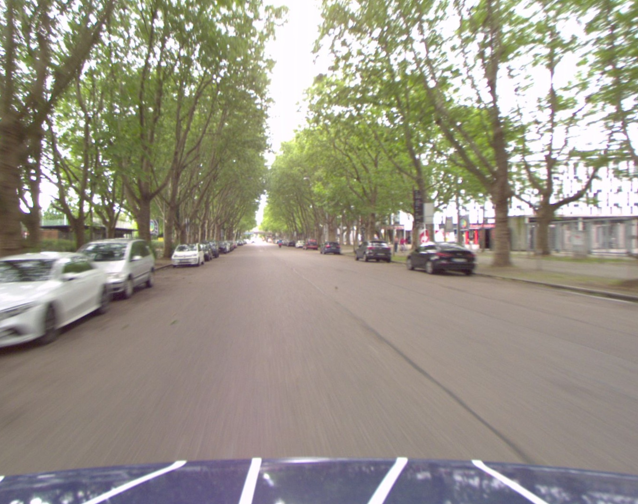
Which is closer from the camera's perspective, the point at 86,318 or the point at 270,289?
the point at 86,318

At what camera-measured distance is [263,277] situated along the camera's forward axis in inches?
702

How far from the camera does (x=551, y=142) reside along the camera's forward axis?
29.3 metres

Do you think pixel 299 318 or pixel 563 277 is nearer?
pixel 299 318

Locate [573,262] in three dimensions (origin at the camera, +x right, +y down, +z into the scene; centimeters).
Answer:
(1297, 54, 2479)

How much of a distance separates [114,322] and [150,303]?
2557mm

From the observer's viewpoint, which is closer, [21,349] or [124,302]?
[21,349]

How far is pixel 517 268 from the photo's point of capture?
828 inches

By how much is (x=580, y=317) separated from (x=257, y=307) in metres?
6.80

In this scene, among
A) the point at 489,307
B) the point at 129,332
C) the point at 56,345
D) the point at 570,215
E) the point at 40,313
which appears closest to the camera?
the point at 40,313

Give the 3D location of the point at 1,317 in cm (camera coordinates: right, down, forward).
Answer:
(-450, 93, 550)

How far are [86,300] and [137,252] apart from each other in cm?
500

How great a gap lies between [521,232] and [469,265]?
1069 inches

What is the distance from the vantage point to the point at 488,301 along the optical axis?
11.9 m

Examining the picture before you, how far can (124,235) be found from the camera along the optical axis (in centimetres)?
6377

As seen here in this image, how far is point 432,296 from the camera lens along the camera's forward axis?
40.6 feet

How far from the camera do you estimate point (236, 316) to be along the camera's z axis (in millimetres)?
9227

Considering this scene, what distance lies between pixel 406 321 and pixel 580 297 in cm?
726

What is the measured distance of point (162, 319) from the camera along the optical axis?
8.93 meters

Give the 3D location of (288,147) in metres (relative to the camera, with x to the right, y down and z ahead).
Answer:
(-4.95, -15.42, 63.09)

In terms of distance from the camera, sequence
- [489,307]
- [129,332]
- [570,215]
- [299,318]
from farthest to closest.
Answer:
1. [570,215]
2. [489,307]
3. [299,318]
4. [129,332]

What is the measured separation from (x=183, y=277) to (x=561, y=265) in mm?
18354

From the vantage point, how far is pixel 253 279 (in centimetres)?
1715
